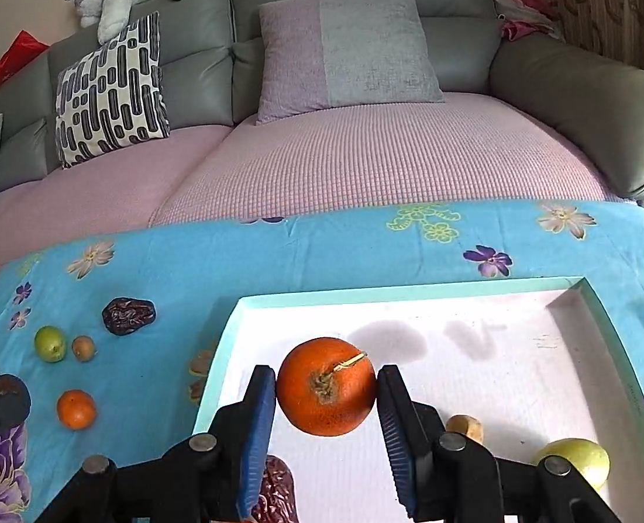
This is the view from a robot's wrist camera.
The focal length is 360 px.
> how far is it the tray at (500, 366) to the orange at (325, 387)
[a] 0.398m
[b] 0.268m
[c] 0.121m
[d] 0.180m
[d] 0.180m
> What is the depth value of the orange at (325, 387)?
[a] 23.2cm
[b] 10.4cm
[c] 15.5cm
[b] 10.4cm
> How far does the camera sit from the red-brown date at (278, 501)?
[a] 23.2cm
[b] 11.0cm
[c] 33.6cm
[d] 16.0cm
[d] 16.0cm
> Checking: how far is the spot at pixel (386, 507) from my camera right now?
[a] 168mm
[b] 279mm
[a] 168mm
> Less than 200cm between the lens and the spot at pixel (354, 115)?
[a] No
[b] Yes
[b] Yes
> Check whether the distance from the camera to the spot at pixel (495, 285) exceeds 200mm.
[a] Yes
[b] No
[a] Yes
